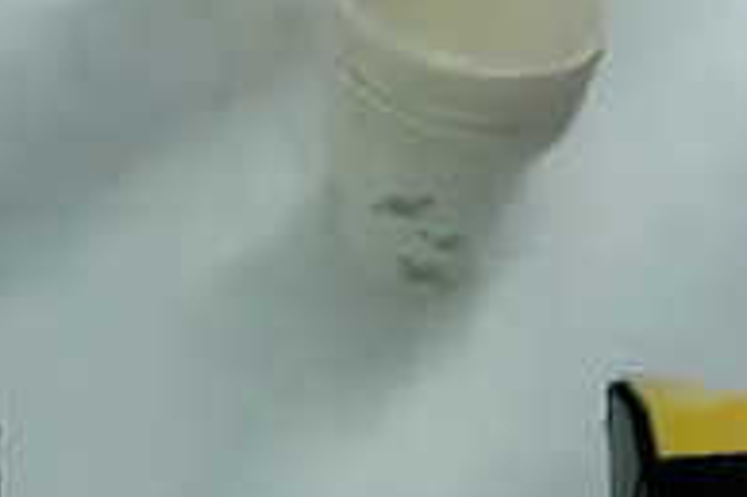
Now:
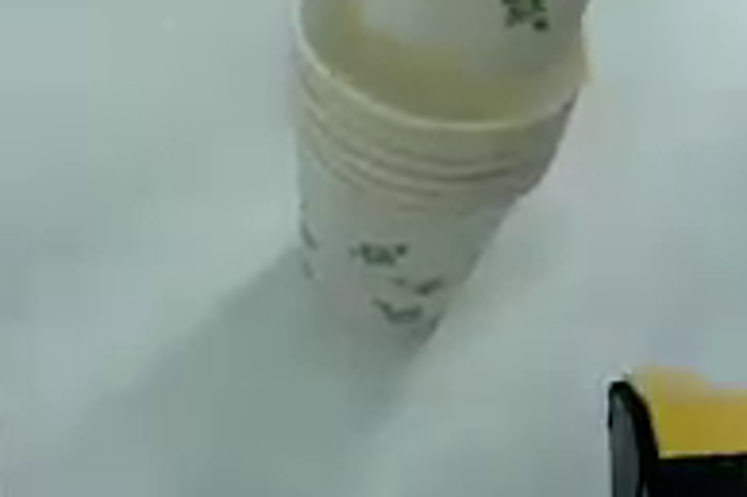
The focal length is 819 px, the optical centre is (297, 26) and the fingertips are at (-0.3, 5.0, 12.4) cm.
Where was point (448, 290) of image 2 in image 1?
[469, 249]
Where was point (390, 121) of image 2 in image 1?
[421, 69]
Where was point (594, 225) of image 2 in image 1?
[609, 200]
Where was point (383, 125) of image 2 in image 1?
[413, 73]
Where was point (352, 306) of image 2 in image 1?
[374, 262]
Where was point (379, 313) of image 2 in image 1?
[400, 270]
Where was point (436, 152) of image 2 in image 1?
[465, 101]
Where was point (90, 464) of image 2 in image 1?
[104, 424]
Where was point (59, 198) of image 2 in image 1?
[77, 159]
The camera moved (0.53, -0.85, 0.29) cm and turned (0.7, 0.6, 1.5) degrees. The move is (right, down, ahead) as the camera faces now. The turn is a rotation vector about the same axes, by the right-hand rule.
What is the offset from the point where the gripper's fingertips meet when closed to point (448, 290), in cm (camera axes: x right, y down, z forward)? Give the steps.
Same point in image 1: (469, 249)
Lens distortion: too large to triangulate
Depth ≈ 23.3 cm
Right of the camera ≈ 4.5 cm
Down from the camera ≈ 7.9 cm
Offset = (right, down, depth) - fingertips = (4.5, 7.9, 23.3) - (-0.3, 5.0, 12.4) = (4.8, 2.9, 10.9) cm
Between the fingers? no
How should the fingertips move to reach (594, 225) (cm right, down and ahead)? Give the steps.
Same point in image 1: (609, 200)
Lens distortion: too large to triangulate
Depth ≈ 28.6 cm
Right of the camera ≈ 11.1 cm
Down from the camera ≈ 7.5 cm
Offset = (right, down, depth) - fingertips = (11.1, 7.5, 28.6) - (-0.3, 5.0, 12.4) = (11.4, 2.5, 16.2) cm
Between the fingers? no
